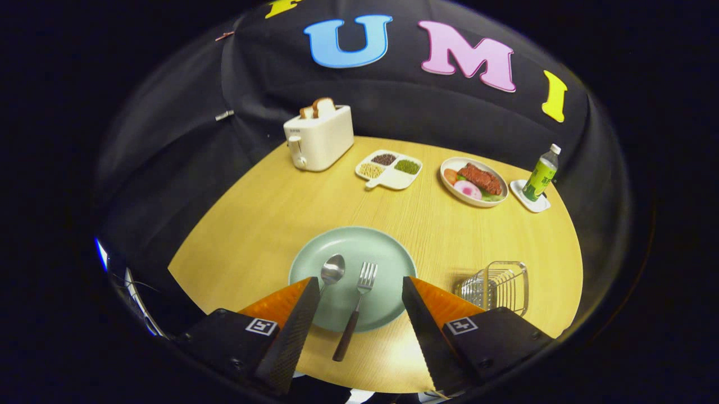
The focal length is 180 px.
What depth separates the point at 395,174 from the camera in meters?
0.464

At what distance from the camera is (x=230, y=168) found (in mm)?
779

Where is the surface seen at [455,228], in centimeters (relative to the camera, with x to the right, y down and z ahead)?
(18.2, 4.3, 33.4)

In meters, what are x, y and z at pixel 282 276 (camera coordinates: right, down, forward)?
(-0.141, 0.132, 0.274)

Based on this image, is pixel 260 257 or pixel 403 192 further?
pixel 403 192

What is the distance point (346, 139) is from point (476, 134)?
461 mm

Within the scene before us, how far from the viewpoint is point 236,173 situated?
830 mm

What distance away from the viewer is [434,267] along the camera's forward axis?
27.7 cm

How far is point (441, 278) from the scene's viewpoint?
262mm

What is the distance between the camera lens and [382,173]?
1.526ft

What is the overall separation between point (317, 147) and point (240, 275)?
15.36 inches

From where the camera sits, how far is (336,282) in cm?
26.4

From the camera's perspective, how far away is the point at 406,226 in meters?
0.348

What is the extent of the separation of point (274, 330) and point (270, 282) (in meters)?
0.248

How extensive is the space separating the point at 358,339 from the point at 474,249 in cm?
26.5

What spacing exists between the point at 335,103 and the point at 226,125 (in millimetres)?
604

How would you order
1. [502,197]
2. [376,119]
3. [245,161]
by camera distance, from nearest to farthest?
[502,197]
[376,119]
[245,161]

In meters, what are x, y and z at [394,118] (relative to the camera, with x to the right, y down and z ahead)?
(0.108, -0.377, 0.582)

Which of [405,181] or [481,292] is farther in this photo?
[405,181]

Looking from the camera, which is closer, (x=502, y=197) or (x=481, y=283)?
(x=481, y=283)

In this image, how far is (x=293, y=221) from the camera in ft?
1.218

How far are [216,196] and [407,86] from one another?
1055mm

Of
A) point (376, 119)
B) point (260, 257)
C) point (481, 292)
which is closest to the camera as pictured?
point (481, 292)
